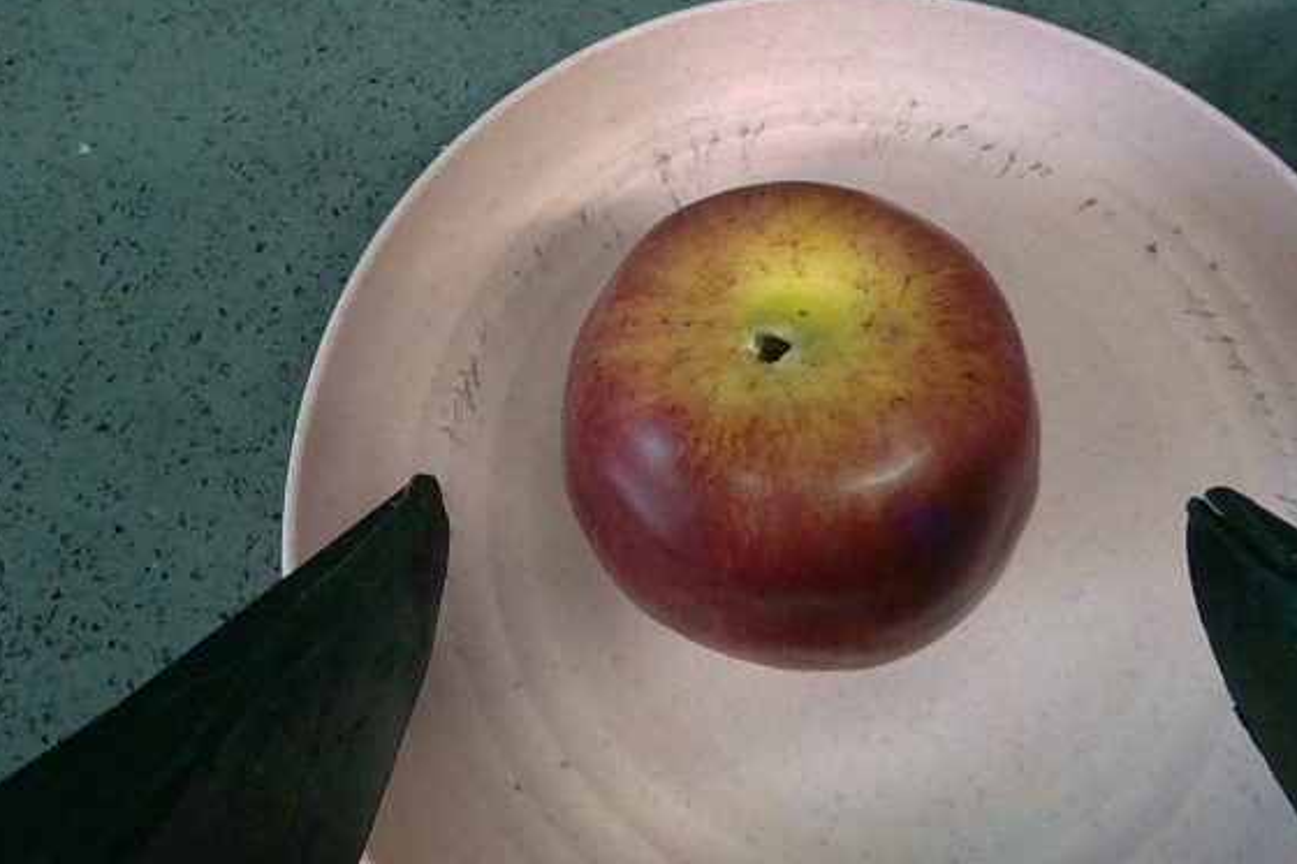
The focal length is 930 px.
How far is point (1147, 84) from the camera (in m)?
0.211
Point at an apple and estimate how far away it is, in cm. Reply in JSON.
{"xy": [802, 429], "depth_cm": 12.0}
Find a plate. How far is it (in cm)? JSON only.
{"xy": [1214, 330], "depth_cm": 20.5}
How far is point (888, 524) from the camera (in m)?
0.119
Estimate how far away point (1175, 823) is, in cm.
16.3
